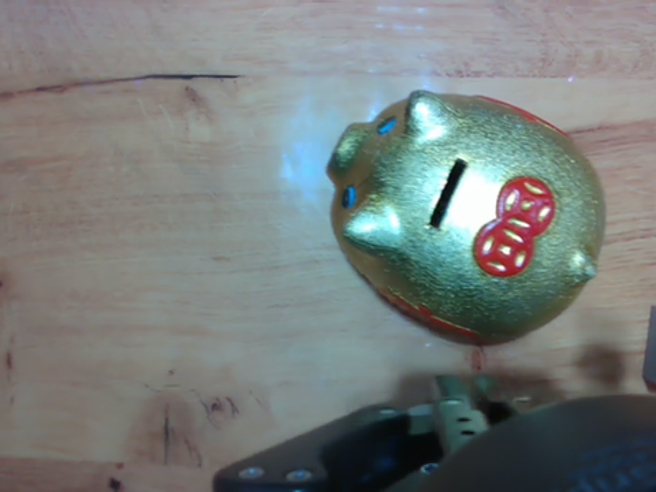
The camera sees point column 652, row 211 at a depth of 40 centimetres.
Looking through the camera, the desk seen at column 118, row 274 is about 44 centimetres away.
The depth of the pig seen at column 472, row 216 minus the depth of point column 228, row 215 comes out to -14 centimetres.
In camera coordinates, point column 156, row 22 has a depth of 44 centimetres.
